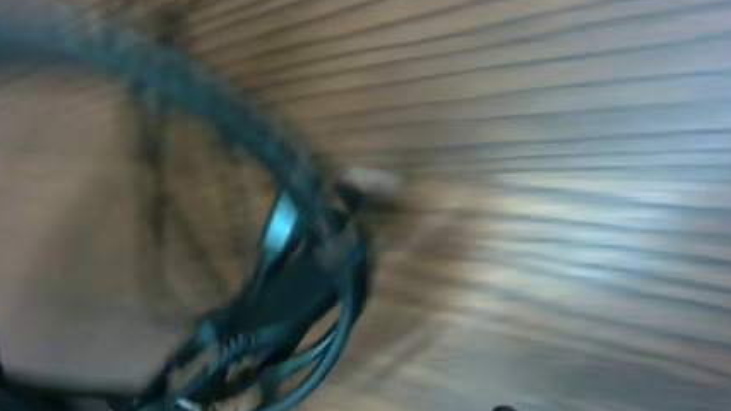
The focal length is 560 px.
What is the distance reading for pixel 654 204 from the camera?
0.530ft

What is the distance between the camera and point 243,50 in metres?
0.25

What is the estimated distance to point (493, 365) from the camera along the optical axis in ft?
0.60

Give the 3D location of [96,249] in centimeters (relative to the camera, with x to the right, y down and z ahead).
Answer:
(-14.6, 2.4, 29.8)

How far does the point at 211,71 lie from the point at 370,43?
8.5cm

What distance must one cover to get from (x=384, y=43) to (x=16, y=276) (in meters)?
0.28

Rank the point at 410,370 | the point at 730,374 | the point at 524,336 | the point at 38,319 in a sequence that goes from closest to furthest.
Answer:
the point at 730,374
the point at 524,336
the point at 410,370
the point at 38,319

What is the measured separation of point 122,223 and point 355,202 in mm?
143

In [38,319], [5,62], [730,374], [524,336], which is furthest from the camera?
[5,62]

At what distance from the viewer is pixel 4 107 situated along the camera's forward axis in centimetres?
35.7

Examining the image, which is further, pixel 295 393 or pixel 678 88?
pixel 295 393

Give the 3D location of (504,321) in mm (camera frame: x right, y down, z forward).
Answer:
(46, 38, 183)

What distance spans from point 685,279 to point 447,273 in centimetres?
7.2

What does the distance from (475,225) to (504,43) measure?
6.1 centimetres

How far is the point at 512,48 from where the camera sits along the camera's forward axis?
0.611 ft

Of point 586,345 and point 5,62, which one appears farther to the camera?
point 5,62

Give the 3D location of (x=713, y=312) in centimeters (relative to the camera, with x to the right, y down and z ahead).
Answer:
(9.6, 3.0, 15.2)

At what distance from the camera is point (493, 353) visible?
184mm

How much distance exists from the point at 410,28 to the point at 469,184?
63mm

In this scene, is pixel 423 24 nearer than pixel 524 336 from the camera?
No

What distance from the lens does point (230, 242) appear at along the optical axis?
0.812 ft

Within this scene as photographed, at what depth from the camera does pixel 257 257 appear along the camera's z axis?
0.23 meters

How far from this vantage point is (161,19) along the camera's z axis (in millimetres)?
279
